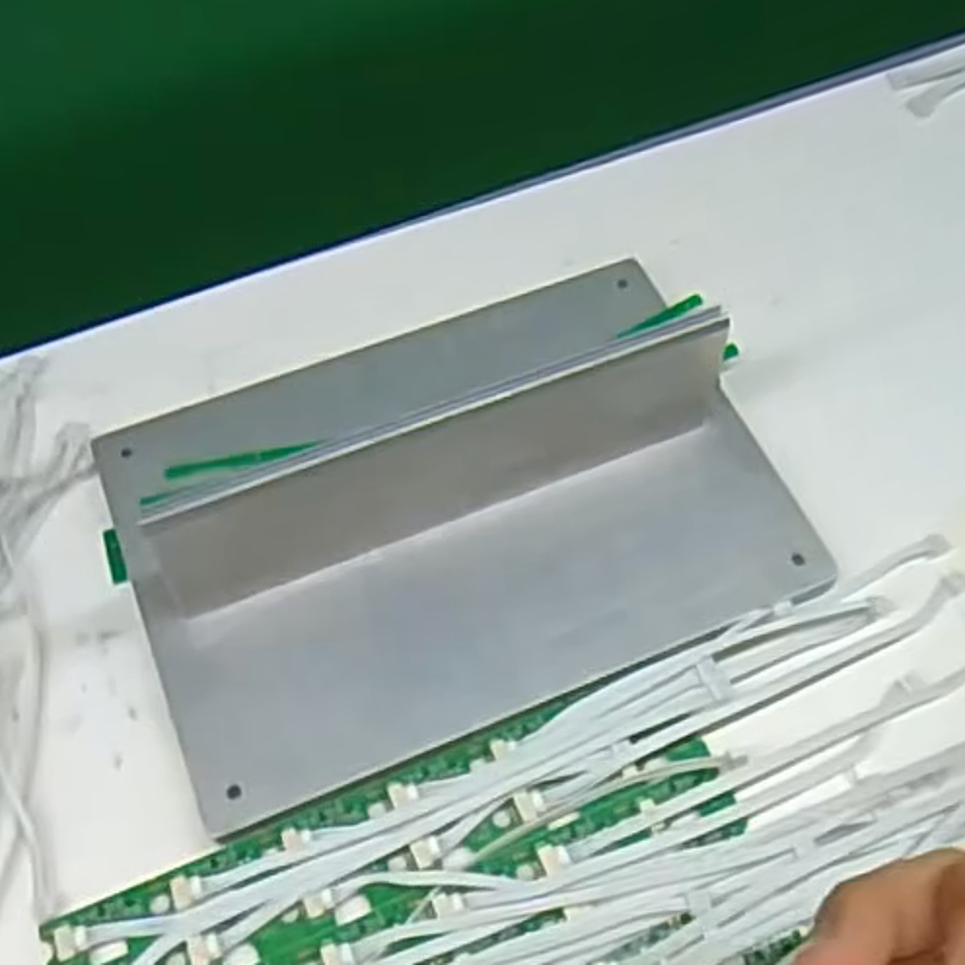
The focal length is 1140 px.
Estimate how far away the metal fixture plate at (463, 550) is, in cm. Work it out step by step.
Opposite edges: (147, 644), (728, 399)
Real size ≈ 19.1 cm
Size in the image = √((728 - 147)² + (644 - 399)²) = 631 px
Distance = focal length × real size / size in the image = 1140 × 19.1 / 631 = 34.5 cm
